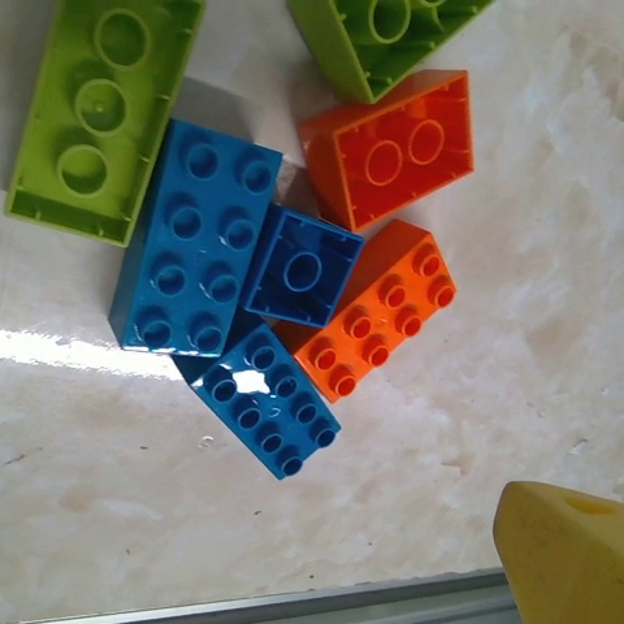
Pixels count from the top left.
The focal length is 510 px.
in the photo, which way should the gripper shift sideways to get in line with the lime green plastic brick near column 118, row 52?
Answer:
left
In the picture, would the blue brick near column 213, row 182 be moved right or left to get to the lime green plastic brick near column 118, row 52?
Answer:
left
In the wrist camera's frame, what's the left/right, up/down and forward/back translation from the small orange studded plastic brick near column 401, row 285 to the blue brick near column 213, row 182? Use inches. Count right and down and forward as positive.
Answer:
[-2.4, -1.0, -1.5]
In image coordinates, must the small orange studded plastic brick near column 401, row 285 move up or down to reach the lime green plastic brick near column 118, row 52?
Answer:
up
